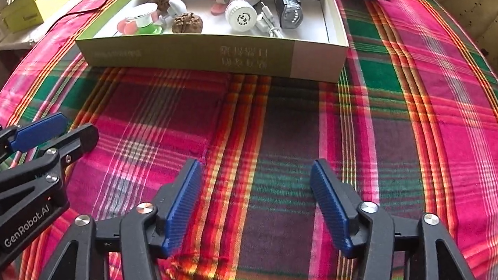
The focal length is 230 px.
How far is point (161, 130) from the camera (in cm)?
14.4
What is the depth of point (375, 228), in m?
0.061
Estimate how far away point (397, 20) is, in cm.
23.7
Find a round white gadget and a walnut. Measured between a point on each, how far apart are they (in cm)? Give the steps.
Round white gadget: pixel (240, 14), depth ≈ 19.2 cm
Walnut: pixel (187, 22), depth ≈ 18.4 cm
Gap in the image plane ≈ 4.7 cm
Depth gap = 19.2 − 18.4 = 0.8 cm
Distance = √(gap in the image plane² + depth gap²) = √(4.7² + 0.8²) = 4.8 cm
